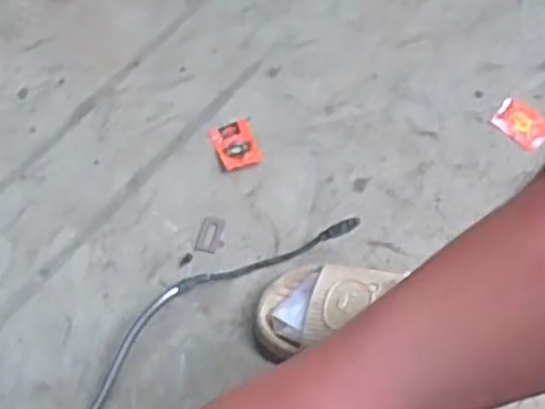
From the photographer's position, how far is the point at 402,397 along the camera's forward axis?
0.864 feet

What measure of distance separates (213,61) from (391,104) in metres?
0.246

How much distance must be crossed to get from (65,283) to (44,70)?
0.309 m

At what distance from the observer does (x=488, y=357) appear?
0.869 feet

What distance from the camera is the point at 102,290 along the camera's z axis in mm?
865

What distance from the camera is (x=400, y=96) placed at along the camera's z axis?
38.56 inches

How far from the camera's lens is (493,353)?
26.5cm

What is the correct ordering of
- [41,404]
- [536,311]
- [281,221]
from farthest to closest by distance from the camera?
[281,221], [41,404], [536,311]

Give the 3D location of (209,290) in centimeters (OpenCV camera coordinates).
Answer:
(-7.3, 9.9, 85.9)

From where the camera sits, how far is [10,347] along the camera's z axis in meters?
0.835

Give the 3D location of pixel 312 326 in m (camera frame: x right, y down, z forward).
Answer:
(0.042, 0.129, 0.788)

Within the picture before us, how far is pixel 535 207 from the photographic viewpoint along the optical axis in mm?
277

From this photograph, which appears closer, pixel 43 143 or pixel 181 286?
pixel 181 286

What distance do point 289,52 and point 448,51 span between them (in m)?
0.212

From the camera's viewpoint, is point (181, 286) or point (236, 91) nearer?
point (181, 286)

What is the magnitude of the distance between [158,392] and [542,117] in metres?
0.579

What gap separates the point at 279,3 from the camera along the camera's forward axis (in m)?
1.045

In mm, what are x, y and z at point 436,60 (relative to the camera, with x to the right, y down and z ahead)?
(217, -192, 999)

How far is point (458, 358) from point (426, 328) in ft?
0.051

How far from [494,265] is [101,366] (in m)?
0.642

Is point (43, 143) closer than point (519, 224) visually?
No

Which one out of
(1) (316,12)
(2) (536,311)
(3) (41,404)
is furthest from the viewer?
(1) (316,12)

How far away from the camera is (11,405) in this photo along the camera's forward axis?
0.808 m
